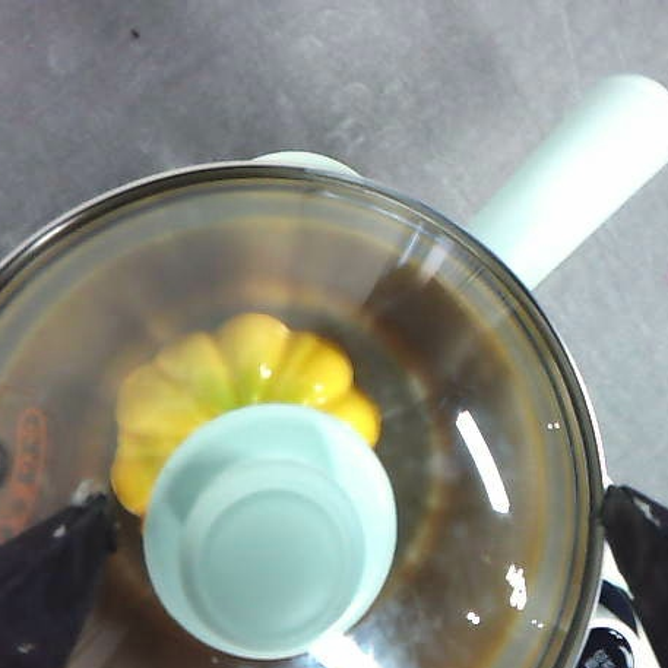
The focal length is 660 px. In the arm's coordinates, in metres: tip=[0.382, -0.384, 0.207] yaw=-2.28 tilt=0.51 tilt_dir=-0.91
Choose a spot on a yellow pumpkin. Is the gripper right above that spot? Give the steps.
Yellow pumpkin: at (247, 373)
Going straight down, the gripper lands at: (366, 510)
Error right in the picture ~ -0.024 m
Error up in the picture ~ 0.028 m
Picture right, in the arm's axes = (cos(yaw), sin(yaw)) = (cos(-2.28), sin(-2.28)) = (-0.651, -0.759)
Picture up, in the arm's axes = (-sin(yaw), cos(yaw)) = (0.759, -0.651)
Move = error right * picture right + error up * picture up = -0.024 * (-0.651, -0.759) + 0.028 * (0.759, -0.651) = (0.037, 0.000) m
New position = tip + move = (0.382, -0.384) + (0.037, 0.000) = (0.419, -0.384) m
Length of the move = sqrt(0.037**2 + 0.000**2) = 0.037 m
Lined up (within 0.02 m)? 0.037 >= 0.02, so no
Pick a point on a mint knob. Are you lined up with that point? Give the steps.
Mint knob: at (269, 526)
Going straight down, the gripper lands at: (366, 510)
Error right in the picture ~ -0.018 m
Error up in the picture ~ -0.001 m
Picture right, in the arm's axes = (cos(yaw), sin(yaw)) = (cos(-2.28), sin(-2.28)) = (-0.651, -0.759)
Picture up, in the arm's axes = (-sin(yaw), cos(yaw)) = (0.759, -0.651)
Move = error right * picture right + error up * picture up = -0.018 * (-0.651, -0.759) + (-0.001) * (0.759, -0.651) = (0.011, 0.014) m
New position = tip + move = (0.382, -0.384) + (0.011, 0.014) = (0.393, -0.370) m
Length of the move = sqrt(0.011**2 + 0.014**2) = 0.018 m
Lined up (within 0.02 m)? 0.018 < 0.02, so yes
